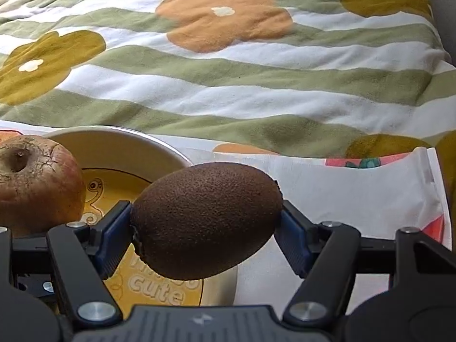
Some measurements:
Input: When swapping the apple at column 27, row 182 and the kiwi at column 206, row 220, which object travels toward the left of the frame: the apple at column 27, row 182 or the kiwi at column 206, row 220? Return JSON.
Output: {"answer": "the kiwi"}
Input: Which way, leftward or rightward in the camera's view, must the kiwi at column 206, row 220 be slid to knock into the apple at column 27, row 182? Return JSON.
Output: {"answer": "leftward"}
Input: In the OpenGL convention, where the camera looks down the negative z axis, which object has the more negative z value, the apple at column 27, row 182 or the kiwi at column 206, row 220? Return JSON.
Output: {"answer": "the apple"}
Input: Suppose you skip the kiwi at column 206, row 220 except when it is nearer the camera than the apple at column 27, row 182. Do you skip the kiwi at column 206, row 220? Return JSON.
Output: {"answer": "no"}
